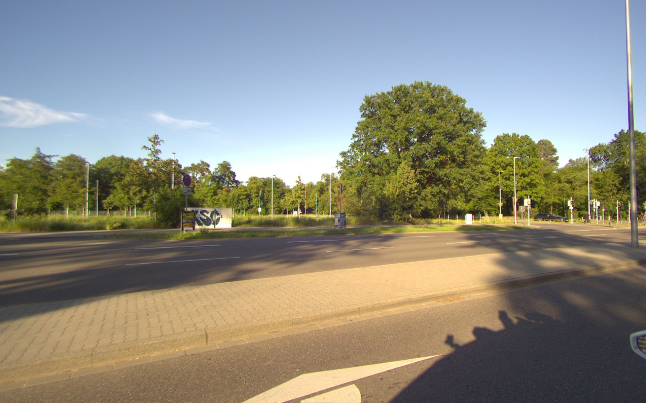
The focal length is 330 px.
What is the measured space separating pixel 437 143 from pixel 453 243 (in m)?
35.2

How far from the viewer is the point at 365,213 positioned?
32.2 meters

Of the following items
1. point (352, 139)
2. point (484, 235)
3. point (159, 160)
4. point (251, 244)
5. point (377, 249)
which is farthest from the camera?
point (352, 139)

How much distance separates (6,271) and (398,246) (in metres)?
10.8

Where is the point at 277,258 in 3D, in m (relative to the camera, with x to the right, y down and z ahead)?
(-1.33, 1.45, 9.10)

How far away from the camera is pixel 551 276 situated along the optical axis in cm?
703

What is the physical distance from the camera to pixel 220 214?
78.9 feet

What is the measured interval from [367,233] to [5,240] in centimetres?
1599

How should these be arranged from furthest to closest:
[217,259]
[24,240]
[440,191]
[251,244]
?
[440,191] > [24,240] > [251,244] > [217,259]

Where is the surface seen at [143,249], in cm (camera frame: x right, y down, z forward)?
(-585, 141, 1065)

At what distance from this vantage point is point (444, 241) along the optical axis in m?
13.8

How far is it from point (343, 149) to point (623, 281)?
1826 inches

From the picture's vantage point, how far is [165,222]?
22617 millimetres

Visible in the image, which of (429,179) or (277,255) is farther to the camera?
(429,179)

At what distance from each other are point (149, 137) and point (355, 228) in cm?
1554

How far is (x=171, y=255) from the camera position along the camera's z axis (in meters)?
9.44

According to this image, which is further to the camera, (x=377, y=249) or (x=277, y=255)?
(x=377, y=249)

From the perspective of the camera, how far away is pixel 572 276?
23.6ft

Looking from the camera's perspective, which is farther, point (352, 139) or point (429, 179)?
point (429, 179)

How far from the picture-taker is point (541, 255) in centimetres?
898

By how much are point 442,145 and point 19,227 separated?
4330 centimetres

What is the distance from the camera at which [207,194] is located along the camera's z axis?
43.5 meters

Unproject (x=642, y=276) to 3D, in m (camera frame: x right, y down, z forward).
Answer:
(6.93, 1.53, 7.25)
